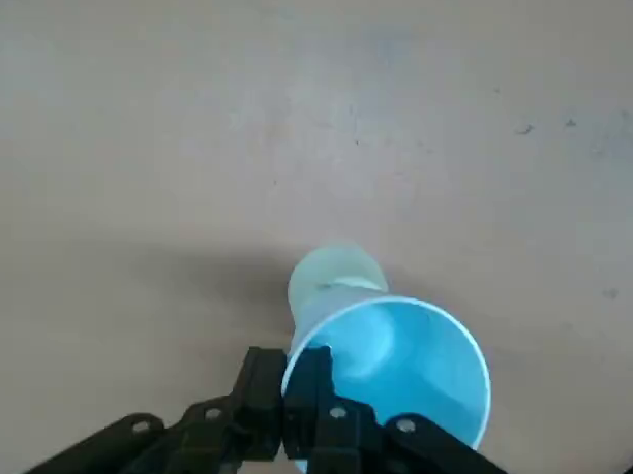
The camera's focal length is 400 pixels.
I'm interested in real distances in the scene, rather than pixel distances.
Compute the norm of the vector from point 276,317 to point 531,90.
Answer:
~25.5 cm
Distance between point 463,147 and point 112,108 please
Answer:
~26.0 cm
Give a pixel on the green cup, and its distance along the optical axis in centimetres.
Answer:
331,271, 28.6 cm
